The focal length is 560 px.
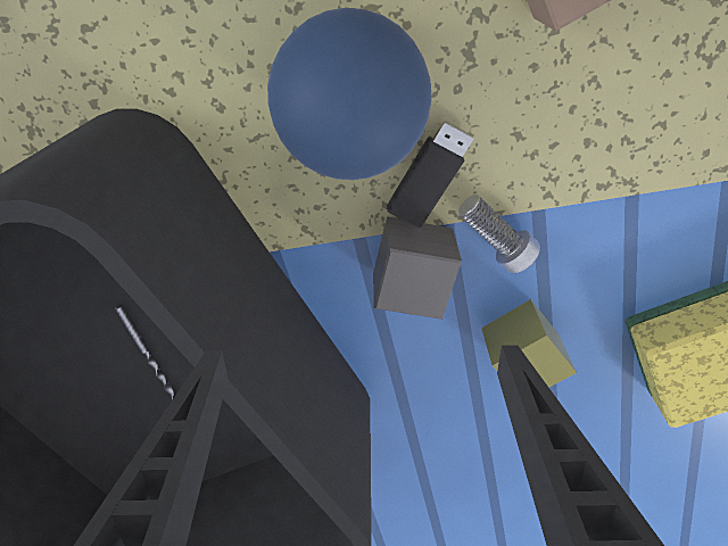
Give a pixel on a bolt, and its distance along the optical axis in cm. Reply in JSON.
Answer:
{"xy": [501, 236], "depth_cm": 24.1}

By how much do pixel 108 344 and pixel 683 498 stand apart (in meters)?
0.360

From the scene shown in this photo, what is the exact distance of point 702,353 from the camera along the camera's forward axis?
0.847 ft

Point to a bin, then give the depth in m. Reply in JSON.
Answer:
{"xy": [201, 303], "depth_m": 0.191}

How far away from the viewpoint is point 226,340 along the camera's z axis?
196mm

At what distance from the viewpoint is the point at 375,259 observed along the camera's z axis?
26.5cm

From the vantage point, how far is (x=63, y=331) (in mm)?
284

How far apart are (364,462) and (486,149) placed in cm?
15.3

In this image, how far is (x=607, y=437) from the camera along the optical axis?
32.9cm

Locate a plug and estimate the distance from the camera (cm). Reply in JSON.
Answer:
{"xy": [430, 174], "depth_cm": 23.2}

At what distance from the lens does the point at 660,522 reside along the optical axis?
37.3 cm

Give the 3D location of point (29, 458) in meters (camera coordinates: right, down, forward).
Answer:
(-0.188, 0.104, 0.315)

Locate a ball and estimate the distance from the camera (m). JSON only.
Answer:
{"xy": [349, 93], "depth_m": 0.169}

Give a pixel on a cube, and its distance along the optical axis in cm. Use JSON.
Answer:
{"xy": [415, 269], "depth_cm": 23.1}

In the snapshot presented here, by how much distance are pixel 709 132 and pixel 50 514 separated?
1.247 ft

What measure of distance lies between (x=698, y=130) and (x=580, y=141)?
4.8 centimetres

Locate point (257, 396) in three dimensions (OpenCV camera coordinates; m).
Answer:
(-0.038, 0.044, 0.200)

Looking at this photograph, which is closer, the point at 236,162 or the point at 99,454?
the point at 236,162

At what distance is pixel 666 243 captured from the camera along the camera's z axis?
26.0 cm

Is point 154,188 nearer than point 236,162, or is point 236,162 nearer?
point 154,188

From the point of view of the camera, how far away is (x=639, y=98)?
0.224 meters

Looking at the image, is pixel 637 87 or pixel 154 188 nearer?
pixel 154 188
